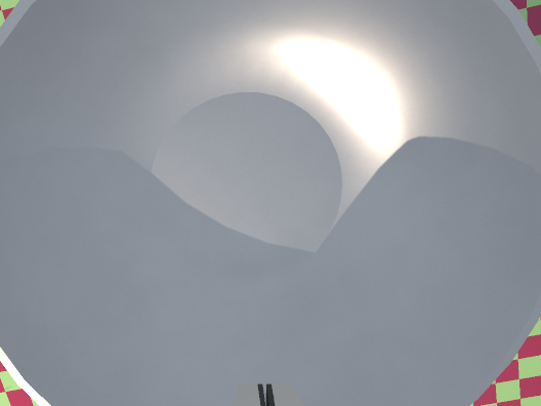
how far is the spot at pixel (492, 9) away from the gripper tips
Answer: The fingertips are 121 millimeters from the spot at pixel (492, 9).
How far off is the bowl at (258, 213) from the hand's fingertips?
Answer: The fingertips are 119 millimeters from the bowl at (258, 213).
